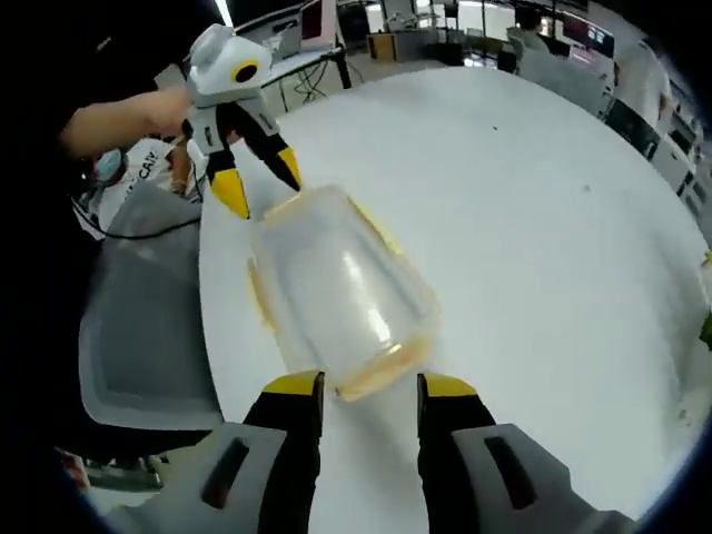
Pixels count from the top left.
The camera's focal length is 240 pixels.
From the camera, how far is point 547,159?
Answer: about 28.7 centimeters
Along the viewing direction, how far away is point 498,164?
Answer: about 29.7 centimeters
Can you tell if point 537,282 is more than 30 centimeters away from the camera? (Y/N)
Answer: N
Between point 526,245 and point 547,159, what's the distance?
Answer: about 22.7 centimeters
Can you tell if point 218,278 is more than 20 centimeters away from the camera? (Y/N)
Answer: Y
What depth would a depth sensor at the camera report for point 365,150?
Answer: about 36.8 centimeters
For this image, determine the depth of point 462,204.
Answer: about 27.0 centimeters
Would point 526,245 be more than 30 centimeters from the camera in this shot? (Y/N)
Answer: N
